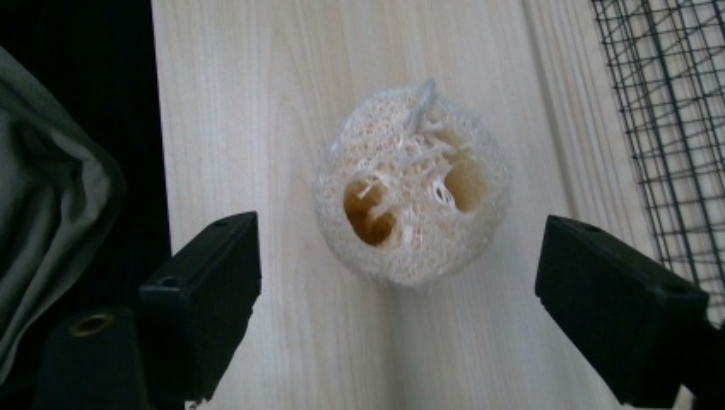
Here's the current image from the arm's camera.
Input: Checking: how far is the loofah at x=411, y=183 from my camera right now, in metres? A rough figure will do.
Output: 0.11 m.
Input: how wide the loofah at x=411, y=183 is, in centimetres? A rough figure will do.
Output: 6 cm.
